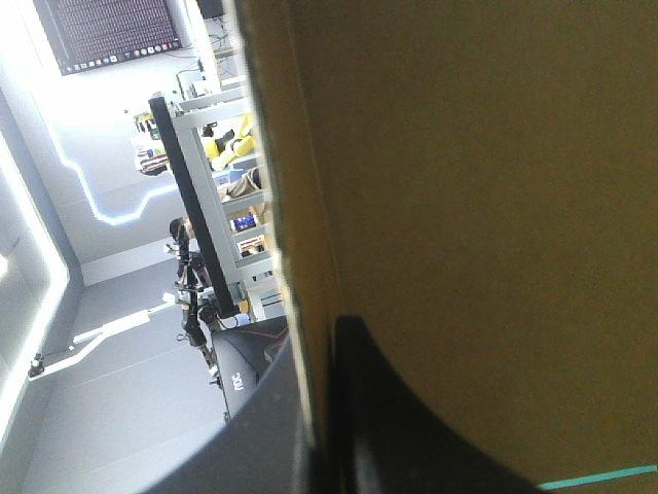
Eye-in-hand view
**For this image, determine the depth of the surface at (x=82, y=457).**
3.53 metres.

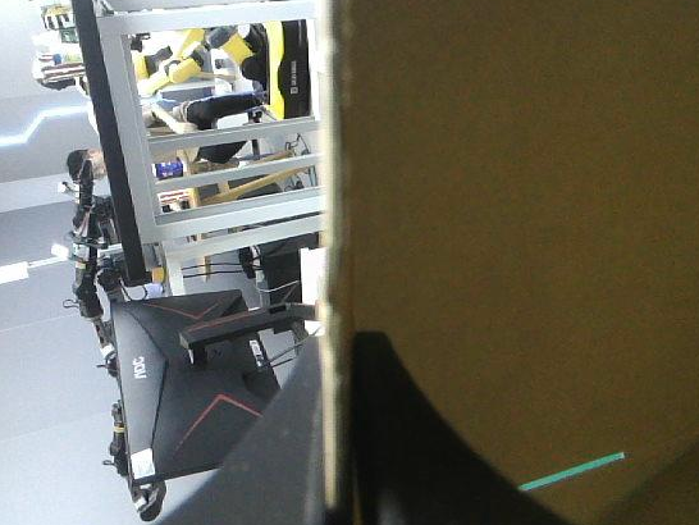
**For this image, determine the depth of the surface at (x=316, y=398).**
0.09 metres.

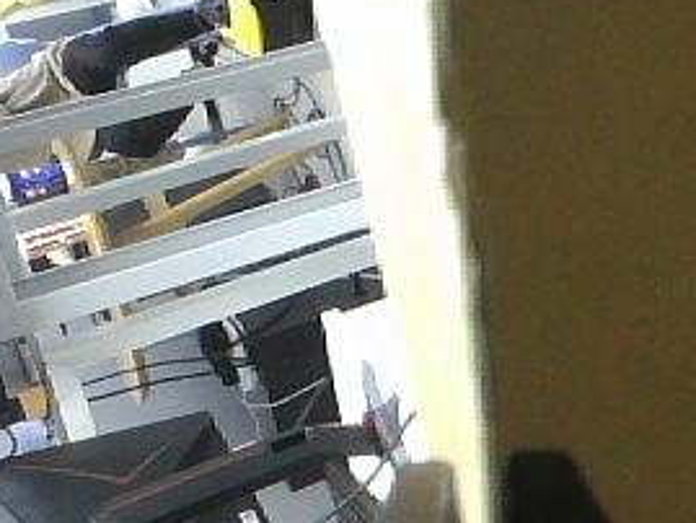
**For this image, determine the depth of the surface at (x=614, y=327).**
0.13 metres.

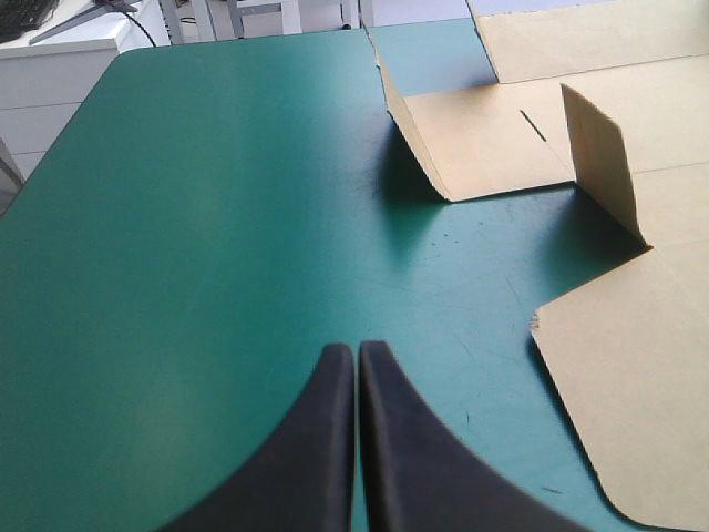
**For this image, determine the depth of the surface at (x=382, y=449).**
0.08 metres.

